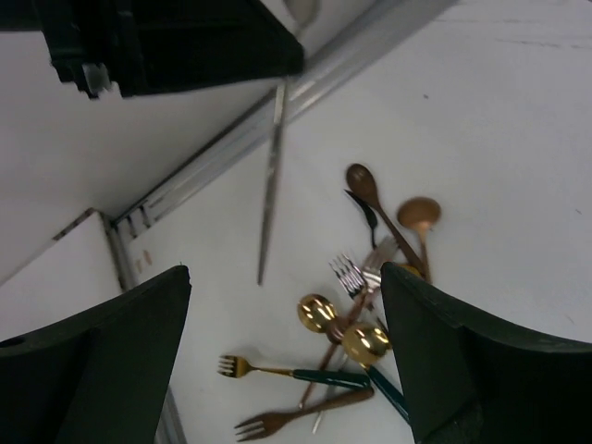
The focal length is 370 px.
Prompt: The surface at (x=106, y=149) and the green-handled fork located at (x=277, y=372): which one is nearer to the camera?
Response: The green-handled fork located at (x=277, y=372)

Prompt: What distance is the rail located at (x=231, y=139) from the camera at?
Response: 60.8 centimeters

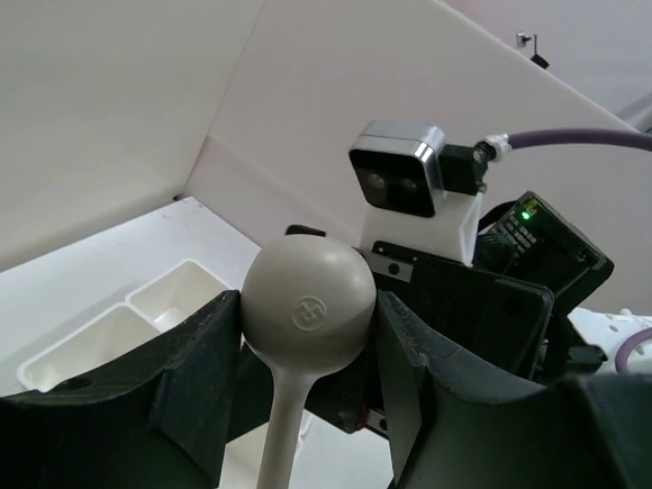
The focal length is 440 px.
Prompt: The cream spoon located at (x=305, y=305) and the surface at (x=88, y=277): which one is nearer to the camera?
Response: The cream spoon located at (x=305, y=305)

Prompt: What distance is the surface at (x=199, y=197) from the camera at?
Response: 93.3 centimeters

